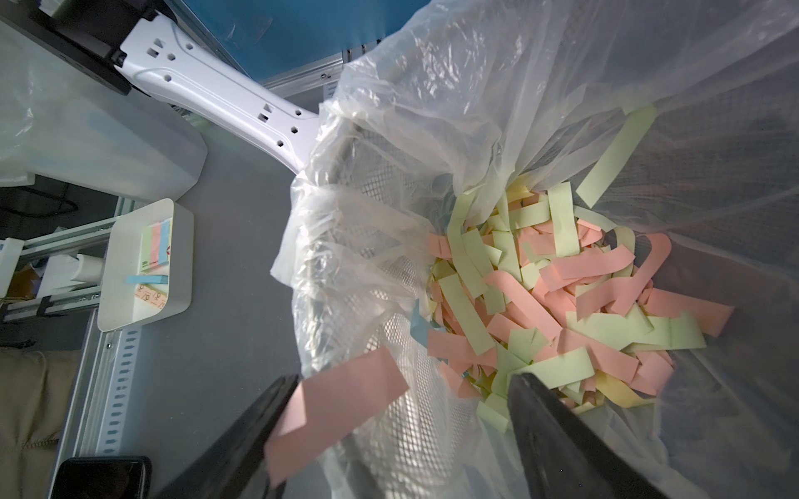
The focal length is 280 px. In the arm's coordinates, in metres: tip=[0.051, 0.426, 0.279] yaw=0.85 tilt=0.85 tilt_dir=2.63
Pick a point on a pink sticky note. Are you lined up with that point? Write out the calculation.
Pink sticky note: at (667, 304)
Where the gripper would land, going straight down: (442, 367)
Offset right in the picture ≈ 0.171 m
Offset up in the picture ≈ 0.044 m
Picture right, in the arm's axes = (cos(yaw), sin(yaw)) = (cos(0.85), sin(0.85)) = (0.660, 0.751)
Picture up, in the arm's axes = (-sin(yaw), cos(yaw)) = (-0.751, 0.660)
Move = offset right × picture right + offset up × picture up = 0.171 × (0.660, 0.751) + 0.044 × (-0.751, 0.660) = (0.080, 0.157) m
Goal = tip + move = (0.051, 0.426) + (0.080, 0.157) = (0.131, 0.583) m
Distance to move = √(0.080² + 0.157²) = 0.176 m
Lined up (within 0.02 m)? 0.176 ≥ 0.02, so no
